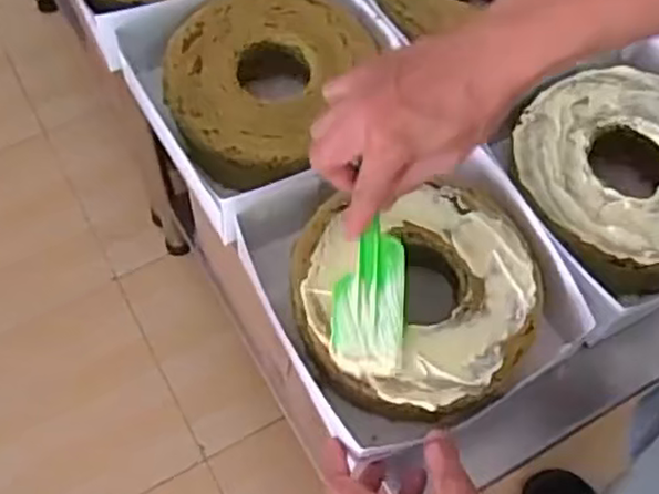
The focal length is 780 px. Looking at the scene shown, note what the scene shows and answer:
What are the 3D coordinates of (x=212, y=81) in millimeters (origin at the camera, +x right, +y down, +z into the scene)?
(-99, -140, 657)

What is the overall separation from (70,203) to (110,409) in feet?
1.416

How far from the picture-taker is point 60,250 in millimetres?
1549

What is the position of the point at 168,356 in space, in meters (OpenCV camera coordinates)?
(-0.306, 0.208, 1.483)

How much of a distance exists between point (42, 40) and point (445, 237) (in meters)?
1.418

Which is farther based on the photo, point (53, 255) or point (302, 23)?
point (53, 255)

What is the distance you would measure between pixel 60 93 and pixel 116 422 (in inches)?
28.79

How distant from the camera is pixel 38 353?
4.834ft

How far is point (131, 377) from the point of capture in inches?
58.01

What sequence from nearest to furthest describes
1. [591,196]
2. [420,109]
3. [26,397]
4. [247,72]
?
1. [420,109]
2. [591,196]
3. [247,72]
4. [26,397]

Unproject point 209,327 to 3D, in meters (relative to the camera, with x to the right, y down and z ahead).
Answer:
(-0.231, 0.155, 1.504)

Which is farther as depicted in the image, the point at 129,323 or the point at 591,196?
the point at 129,323

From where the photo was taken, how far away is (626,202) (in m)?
0.618

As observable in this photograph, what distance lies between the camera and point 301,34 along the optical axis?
684mm

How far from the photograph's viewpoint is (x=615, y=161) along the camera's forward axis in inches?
27.53

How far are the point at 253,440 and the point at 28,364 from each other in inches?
17.74

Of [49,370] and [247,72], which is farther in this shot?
[49,370]

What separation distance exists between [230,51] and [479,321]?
0.312 m

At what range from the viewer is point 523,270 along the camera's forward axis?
0.589m

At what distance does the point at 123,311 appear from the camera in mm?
1509

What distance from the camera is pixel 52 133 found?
1665 millimetres

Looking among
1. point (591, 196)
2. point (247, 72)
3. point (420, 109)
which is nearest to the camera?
point (420, 109)

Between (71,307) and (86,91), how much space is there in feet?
1.570
